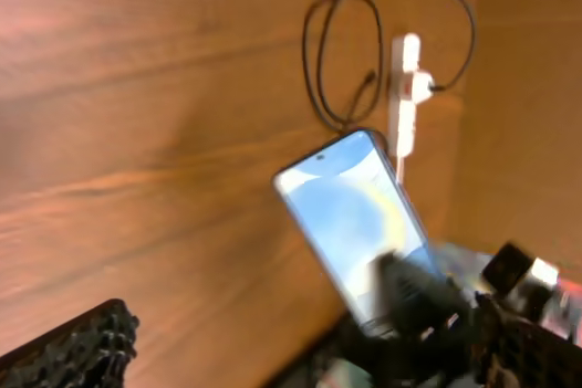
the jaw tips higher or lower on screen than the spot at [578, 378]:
higher
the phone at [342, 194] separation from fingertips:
167 millimeters
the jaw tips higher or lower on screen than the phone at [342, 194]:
lower
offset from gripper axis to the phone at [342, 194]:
27 millimeters right, then 44 millimeters down
